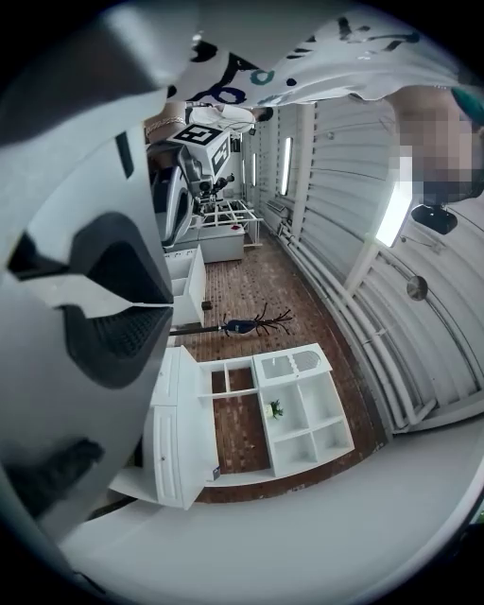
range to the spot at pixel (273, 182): 3.67 m
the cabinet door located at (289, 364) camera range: 1.17 m
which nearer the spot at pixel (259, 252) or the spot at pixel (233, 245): the spot at pixel (233, 245)
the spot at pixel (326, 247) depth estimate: 2.30 m
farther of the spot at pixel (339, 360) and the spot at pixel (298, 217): the spot at pixel (298, 217)
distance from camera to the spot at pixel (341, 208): 1.71 m
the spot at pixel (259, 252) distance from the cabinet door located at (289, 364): 2.61 m
